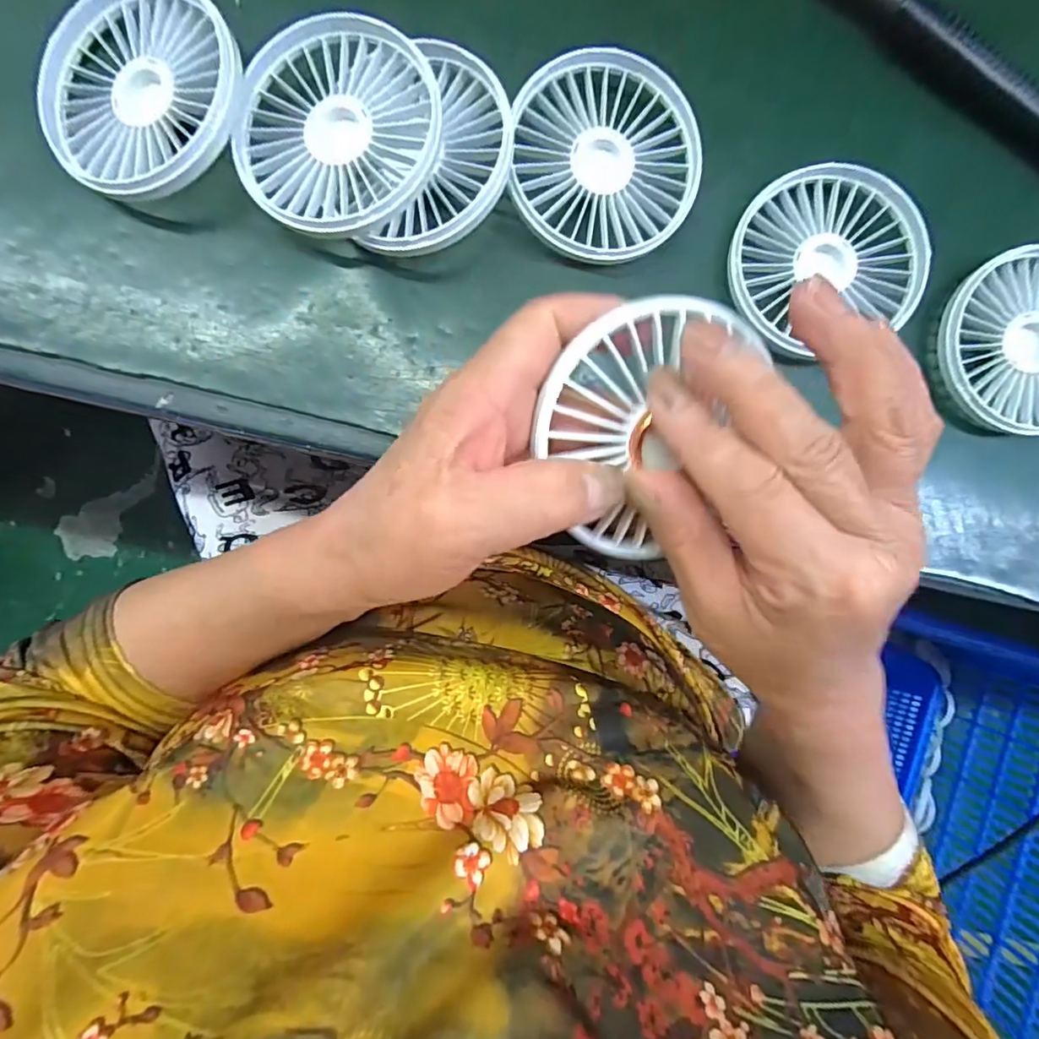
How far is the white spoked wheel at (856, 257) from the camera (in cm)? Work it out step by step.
Endpoints: (726, 257), (932, 257)
Actual size ≈ 9.6 cm
Size in the image = 932 - 726 = 206 px
Focal length ≈ 540 px
Depth = focal length * actual size / size in the image = 540 * 9.6 / 206 = 25.2 cm
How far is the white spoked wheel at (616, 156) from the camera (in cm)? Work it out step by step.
Endpoints: (604, 47), (604, 264)
Actual size ≈ 10.0 cm
Size in the image = 264 - 47 = 217 px
Depth = focal length * actual size / size in the image = 540 * 10.0 / 217 = 24.9 cm
